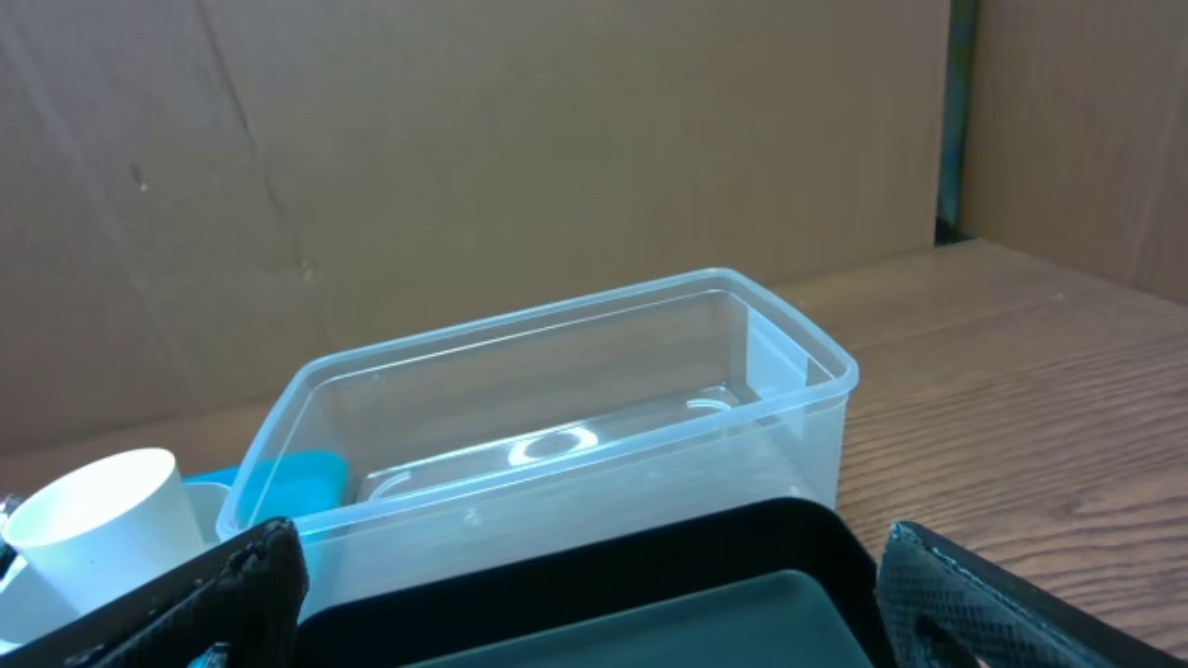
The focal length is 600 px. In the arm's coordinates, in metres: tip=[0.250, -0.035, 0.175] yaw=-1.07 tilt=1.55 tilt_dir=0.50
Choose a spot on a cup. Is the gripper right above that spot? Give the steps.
Cup: pixel (101, 531)
Going straight down, the gripper lands: below the picture
Offset right in the picture ≈ -0.259 m
Offset up in the picture ≈ 0.149 m
Picture right, in the arm's axes = (cos(yaw), sin(yaw)) = (cos(-1.07), sin(-1.07)) = (0.480, -0.877)
Picture up, in the arm's axes = (-sin(yaw), cos(yaw)) = (0.877, 0.480)
Move = offset right × picture right + offset up × picture up = -0.259 × (0.480, -0.877) + 0.149 × (0.877, 0.480) = (0.006, 0.299) m
Goal = tip + move = (0.250, -0.035) + (0.006, 0.299) = (0.256, 0.264) m
Length of the move = √(0.006² + 0.299²) = 0.299 m
Lined up (within 0.02 m)? 0.299 ≥ 0.02, so no
